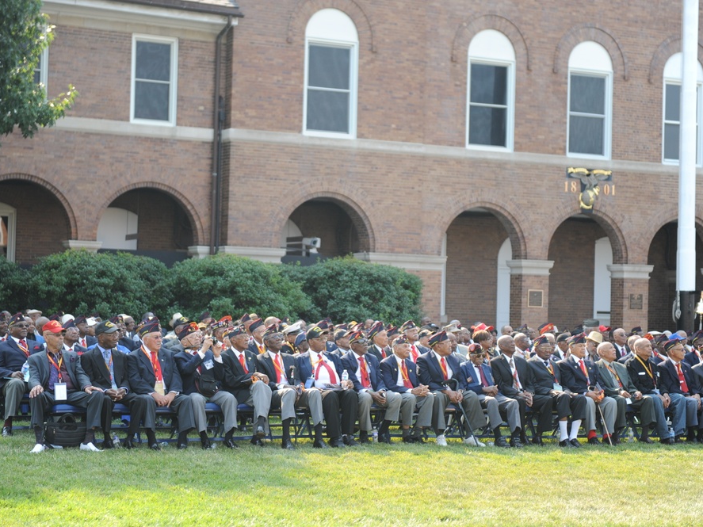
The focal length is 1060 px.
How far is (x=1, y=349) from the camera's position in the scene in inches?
571

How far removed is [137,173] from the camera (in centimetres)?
2428

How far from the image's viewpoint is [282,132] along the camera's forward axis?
25.1m

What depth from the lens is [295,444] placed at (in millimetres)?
14232

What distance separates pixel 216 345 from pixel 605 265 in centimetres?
2032

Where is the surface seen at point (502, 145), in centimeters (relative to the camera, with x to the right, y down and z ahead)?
(392, -308, 2774)

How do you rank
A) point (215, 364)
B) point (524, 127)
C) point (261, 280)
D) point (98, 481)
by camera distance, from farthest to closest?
point (524, 127)
point (261, 280)
point (215, 364)
point (98, 481)

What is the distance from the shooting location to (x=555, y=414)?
17.3 meters

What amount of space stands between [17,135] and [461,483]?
15.1 m

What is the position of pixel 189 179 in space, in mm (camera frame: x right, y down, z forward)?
(-3781, -1955, 24756)

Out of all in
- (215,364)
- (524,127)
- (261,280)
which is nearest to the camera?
(215,364)

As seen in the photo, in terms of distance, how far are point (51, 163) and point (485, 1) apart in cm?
1175

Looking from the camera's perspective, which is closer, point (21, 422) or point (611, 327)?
point (21, 422)

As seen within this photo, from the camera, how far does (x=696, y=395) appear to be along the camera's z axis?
16.6 m

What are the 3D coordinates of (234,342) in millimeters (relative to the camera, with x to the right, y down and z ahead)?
(-1581, 1068, 14340)

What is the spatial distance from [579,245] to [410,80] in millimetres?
8872

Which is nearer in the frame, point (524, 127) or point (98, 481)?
point (98, 481)

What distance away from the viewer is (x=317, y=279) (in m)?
24.5

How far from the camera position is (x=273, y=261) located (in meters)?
24.9

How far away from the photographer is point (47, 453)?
1219 cm

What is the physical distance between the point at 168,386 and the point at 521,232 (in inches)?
613

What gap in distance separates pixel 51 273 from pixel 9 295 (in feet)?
3.31

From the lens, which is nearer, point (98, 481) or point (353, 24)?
point (98, 481)
